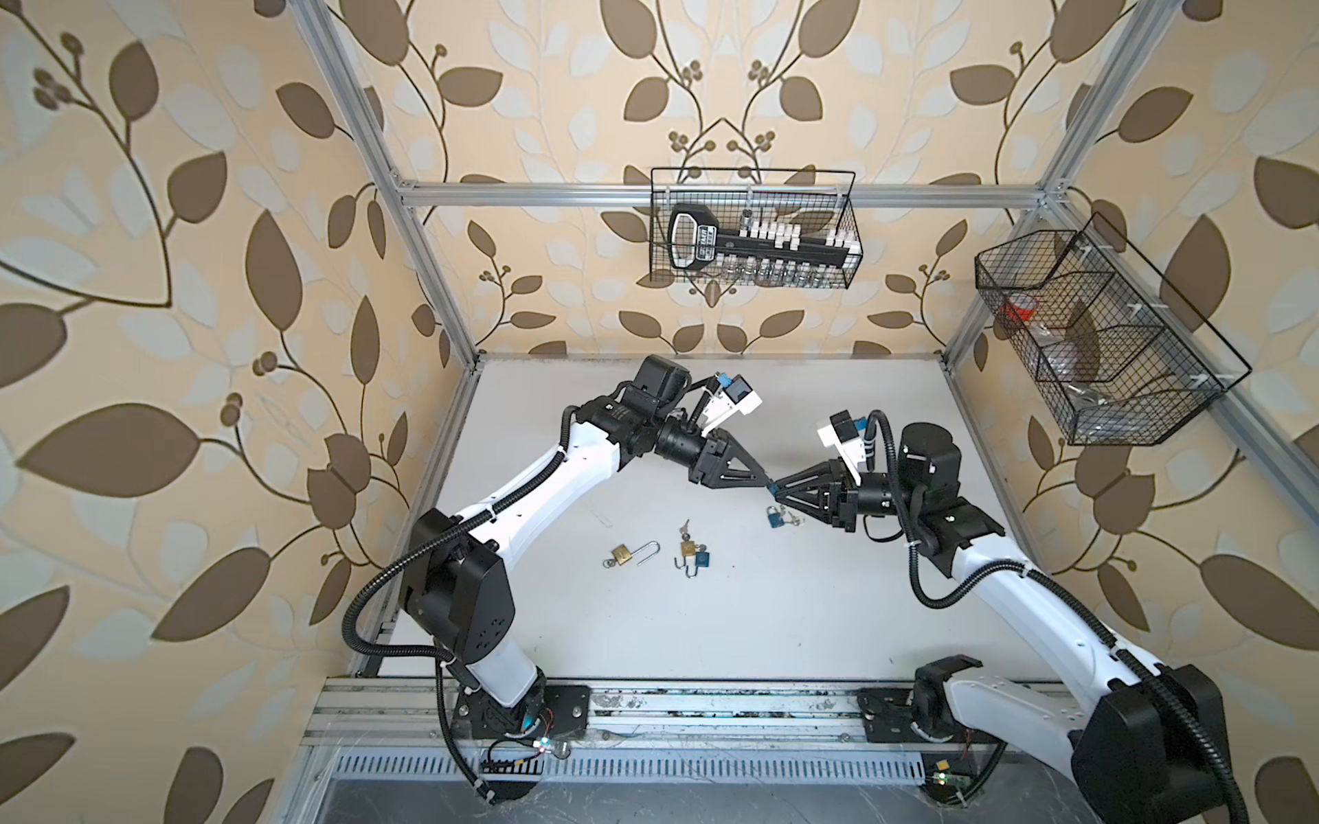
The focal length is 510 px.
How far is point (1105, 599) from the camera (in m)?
0.820
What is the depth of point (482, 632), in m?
0.459
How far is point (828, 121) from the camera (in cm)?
85.5
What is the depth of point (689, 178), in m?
0.929
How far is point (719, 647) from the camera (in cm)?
82.1
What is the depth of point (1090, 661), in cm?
43.4
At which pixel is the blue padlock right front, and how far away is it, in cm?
(774, 520), 95.3 cm
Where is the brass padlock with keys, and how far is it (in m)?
(688, 547), 0.917 m
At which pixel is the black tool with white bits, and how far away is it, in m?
(697, 242), 0.863 m
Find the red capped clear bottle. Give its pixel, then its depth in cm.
(1020, 307), 89.1 cm
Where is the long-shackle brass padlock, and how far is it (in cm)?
(621, 554), 91.0 cm
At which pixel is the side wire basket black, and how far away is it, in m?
(1119, 358), 0.740 m
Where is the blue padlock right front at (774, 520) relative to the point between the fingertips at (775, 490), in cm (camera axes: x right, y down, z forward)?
4.6, 9.7, 25.1
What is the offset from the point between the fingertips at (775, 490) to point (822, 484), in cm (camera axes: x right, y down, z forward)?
5.3, -1.5, -4.5
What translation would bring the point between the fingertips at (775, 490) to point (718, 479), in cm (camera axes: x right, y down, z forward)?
-8.1, -2.1, -4.1
